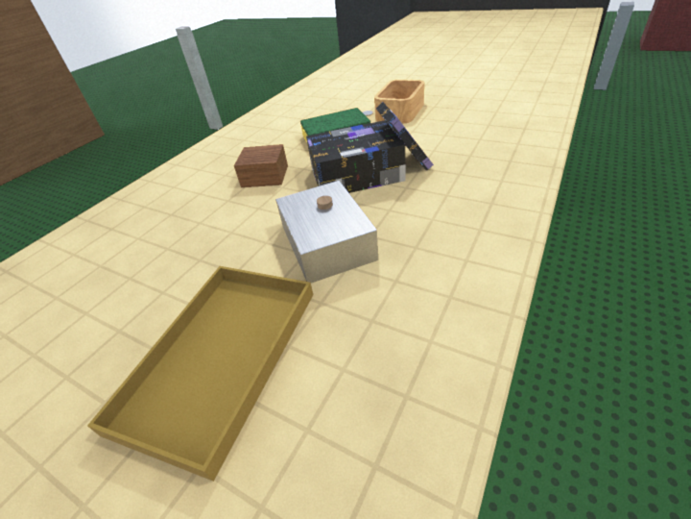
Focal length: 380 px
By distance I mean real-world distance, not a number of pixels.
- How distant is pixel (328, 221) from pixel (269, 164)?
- 15.5 cm
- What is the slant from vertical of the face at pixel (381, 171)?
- 0 degrees
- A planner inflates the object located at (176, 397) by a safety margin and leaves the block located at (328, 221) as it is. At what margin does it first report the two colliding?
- 1.0 cm
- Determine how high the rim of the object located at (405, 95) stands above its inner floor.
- 2.9 cm
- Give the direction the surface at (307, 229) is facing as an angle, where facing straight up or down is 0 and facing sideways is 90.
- 0 degrees
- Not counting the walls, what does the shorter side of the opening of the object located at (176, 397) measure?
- 8.5 cm
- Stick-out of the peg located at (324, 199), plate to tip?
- 0.6 cm
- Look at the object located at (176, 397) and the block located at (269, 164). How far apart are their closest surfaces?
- 16.0 cm
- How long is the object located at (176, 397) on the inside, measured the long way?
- 14.6 cm
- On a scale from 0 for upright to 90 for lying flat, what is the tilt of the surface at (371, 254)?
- 0 degrees
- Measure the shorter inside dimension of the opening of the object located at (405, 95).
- 4.9 cm
